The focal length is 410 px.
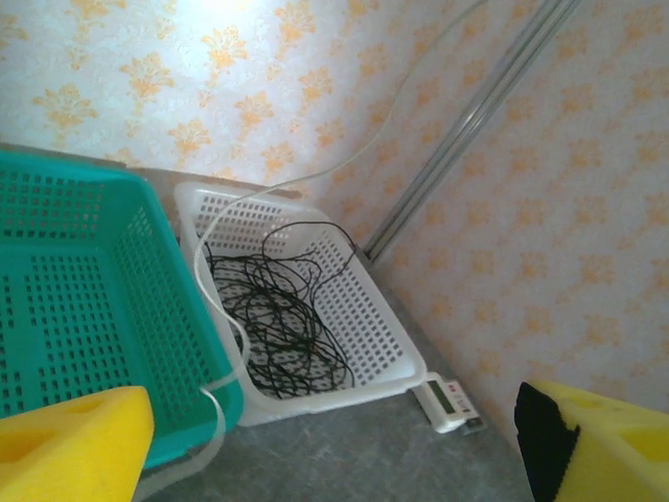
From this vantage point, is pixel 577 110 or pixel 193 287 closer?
pixel 193 287

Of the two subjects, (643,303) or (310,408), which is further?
(643,303)

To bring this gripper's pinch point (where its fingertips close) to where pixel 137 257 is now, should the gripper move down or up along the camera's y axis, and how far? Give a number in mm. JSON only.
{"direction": "up", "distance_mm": 28}

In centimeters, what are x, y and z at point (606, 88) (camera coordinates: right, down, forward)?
(43.3, -25.5, 63.5)

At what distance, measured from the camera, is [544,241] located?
697mm

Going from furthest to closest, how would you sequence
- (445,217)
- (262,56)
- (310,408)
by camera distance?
1. (445,217)
2. (262,56)
3. (310,408)

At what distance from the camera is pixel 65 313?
0.44 m

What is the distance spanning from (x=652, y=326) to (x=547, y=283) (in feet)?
0.50

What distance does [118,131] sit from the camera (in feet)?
1.61

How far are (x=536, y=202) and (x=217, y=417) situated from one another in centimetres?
62.5

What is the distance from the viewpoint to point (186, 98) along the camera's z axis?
505 millimetres

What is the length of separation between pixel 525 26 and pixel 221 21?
0.53 meters

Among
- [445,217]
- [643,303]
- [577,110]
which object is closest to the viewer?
[643,303]

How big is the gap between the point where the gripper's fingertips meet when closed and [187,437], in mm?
257

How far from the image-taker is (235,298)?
58.0 cm

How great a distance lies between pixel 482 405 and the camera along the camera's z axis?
2.450ft

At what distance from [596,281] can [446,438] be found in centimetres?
33.7

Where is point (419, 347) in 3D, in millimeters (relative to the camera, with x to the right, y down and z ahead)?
(162, 172, 739)

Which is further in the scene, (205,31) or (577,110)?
(577,110)

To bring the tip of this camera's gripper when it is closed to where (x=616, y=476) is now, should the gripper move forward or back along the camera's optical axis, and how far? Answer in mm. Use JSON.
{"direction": "back", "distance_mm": 33}

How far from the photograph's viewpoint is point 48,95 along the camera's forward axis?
428 millimetres

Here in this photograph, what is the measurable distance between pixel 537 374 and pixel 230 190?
0.59 metres

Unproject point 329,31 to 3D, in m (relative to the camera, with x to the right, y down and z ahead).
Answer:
(0.000, -0.287, 0.534)

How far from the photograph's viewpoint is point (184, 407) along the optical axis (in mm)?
384

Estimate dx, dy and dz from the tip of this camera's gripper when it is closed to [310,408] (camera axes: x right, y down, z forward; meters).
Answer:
(-0.019, 0.112, 0.291)

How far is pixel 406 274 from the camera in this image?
903mm

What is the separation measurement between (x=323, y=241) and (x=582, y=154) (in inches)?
17.41
